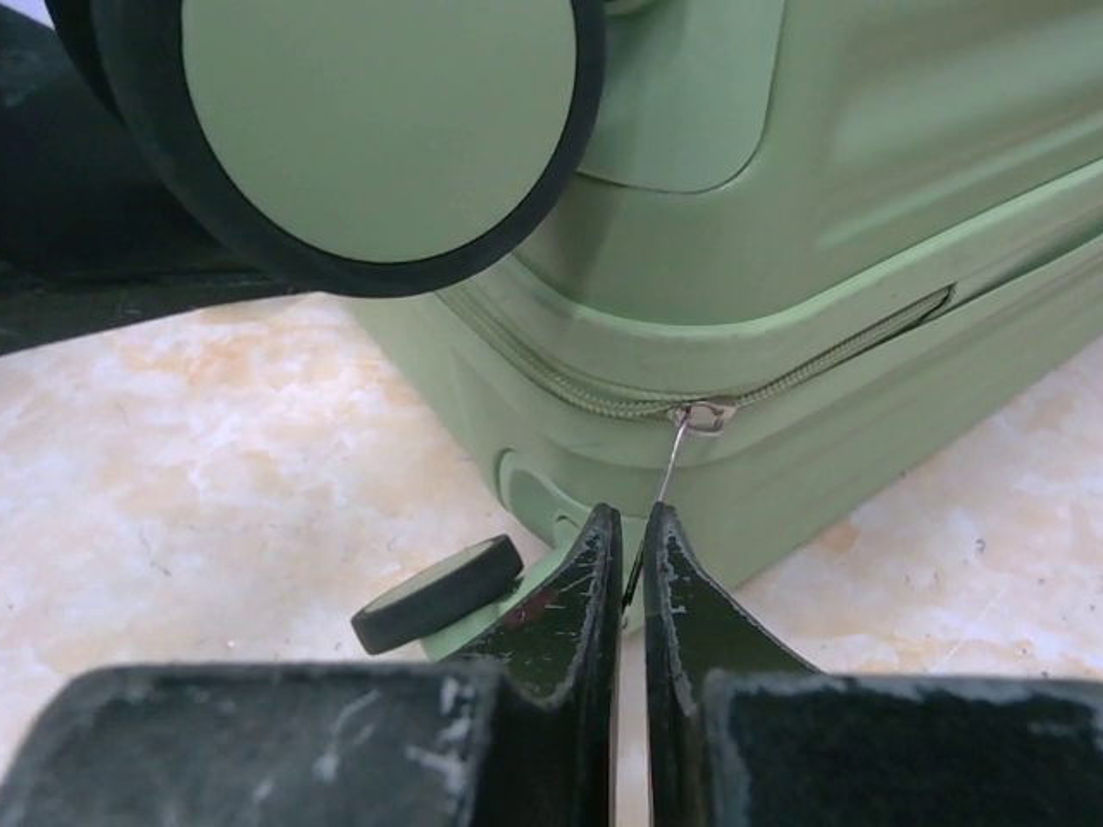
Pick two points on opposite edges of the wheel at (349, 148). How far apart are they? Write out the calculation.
Actual span ≈ 5.2 cm
Opposite edges: (142, 148), (583, 148)
Span in pixels = 583 - 142 = 441 px
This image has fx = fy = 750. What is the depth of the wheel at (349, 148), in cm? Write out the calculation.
Distance from the camera = focal length · actual span / span in pixels = 750 · 5.2 / 441 = 8.8 cm
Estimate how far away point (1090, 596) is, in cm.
28.8
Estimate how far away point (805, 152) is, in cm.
12.9
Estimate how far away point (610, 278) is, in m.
0.141
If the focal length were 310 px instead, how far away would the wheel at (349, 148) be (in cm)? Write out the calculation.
Distance from the camera = focal length · actual span / span in pixels = 310 · 5.2 / 441 = 3.7 cm
